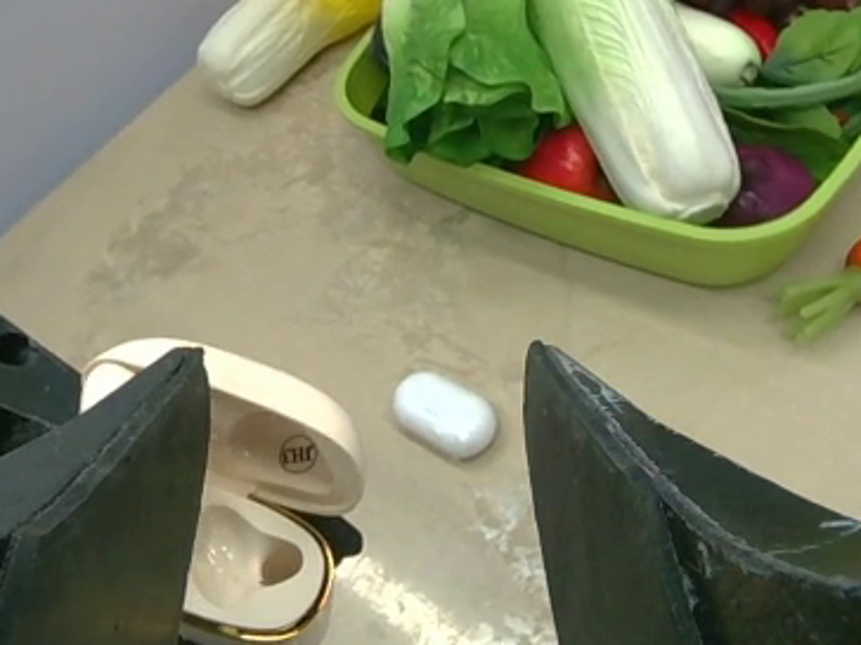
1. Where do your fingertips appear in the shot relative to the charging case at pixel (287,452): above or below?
above
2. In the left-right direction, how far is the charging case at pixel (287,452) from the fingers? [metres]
0.013 metres left
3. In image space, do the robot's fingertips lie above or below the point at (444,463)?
above
